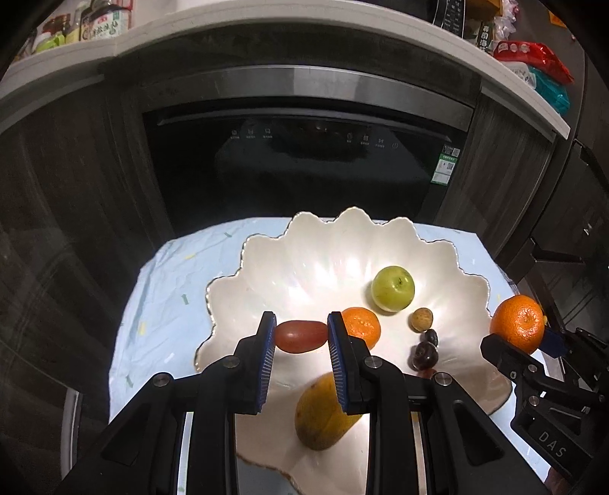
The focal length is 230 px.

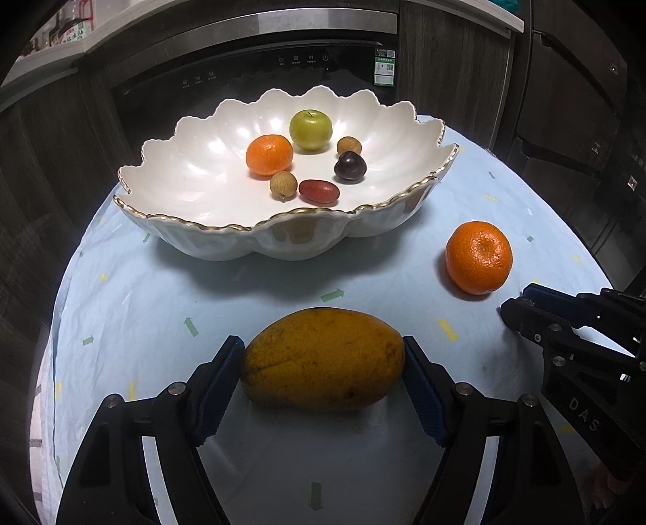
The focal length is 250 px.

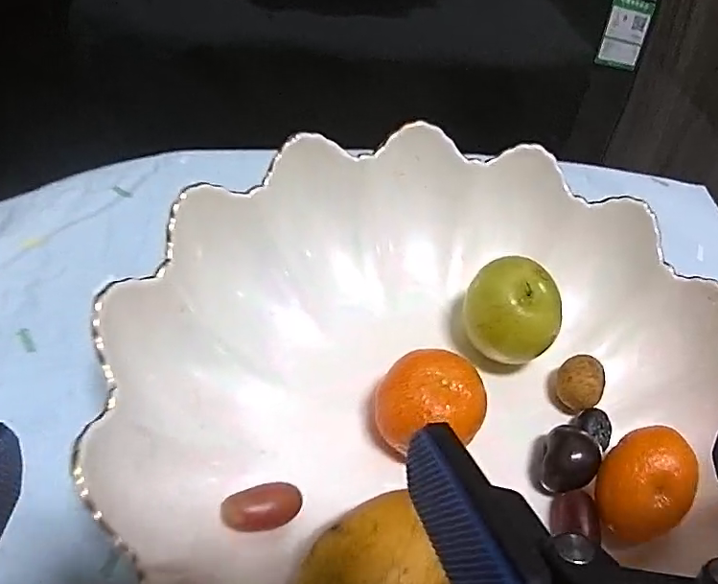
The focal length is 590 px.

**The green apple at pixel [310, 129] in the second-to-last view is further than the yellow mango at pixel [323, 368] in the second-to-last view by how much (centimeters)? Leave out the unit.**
13.4

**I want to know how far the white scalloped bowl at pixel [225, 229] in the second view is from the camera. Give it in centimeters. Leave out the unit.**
10.0

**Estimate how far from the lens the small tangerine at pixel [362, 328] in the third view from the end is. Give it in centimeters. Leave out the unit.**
19.2

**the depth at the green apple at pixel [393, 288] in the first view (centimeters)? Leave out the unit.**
21.7

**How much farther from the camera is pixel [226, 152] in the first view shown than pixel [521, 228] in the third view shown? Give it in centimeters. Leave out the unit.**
5.8

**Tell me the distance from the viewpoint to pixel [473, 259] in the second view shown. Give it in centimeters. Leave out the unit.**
12.4

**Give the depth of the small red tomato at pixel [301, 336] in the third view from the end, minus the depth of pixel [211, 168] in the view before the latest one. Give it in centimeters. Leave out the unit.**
-13.0

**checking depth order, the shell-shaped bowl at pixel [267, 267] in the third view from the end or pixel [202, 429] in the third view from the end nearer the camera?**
pixel [202, 429] in the third view from the end

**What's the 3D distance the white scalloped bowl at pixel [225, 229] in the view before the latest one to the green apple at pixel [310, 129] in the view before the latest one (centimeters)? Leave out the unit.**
18.2

